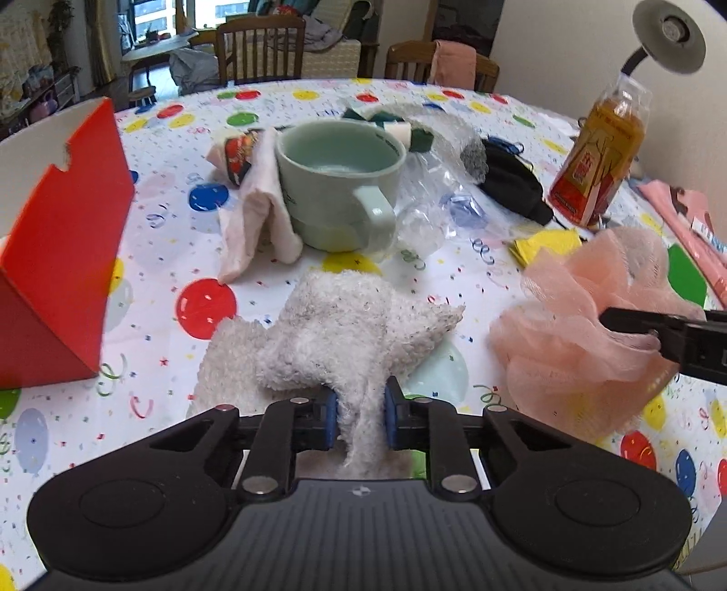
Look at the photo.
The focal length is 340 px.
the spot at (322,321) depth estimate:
14.1 centimeters
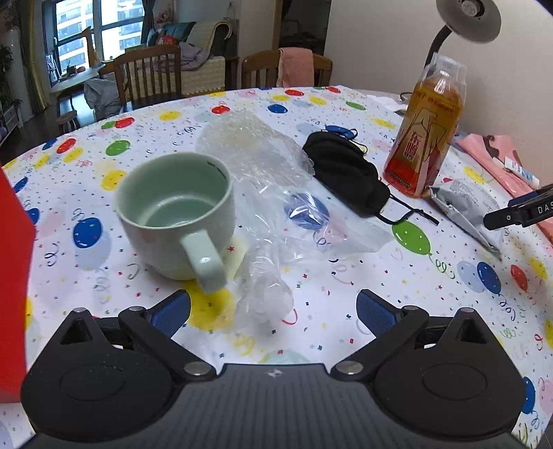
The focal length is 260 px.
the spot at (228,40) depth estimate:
153.2 centimeters
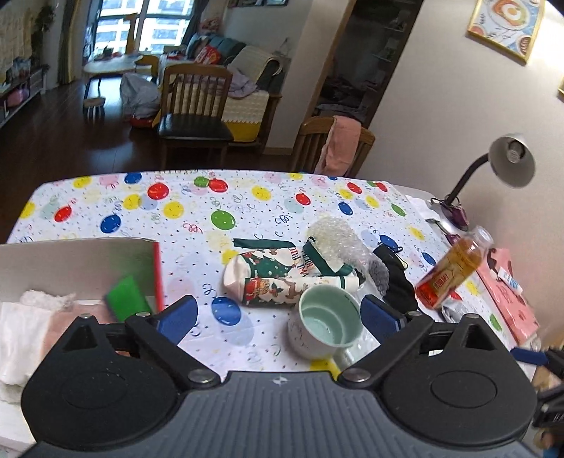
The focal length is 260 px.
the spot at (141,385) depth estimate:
4.7 centimeters
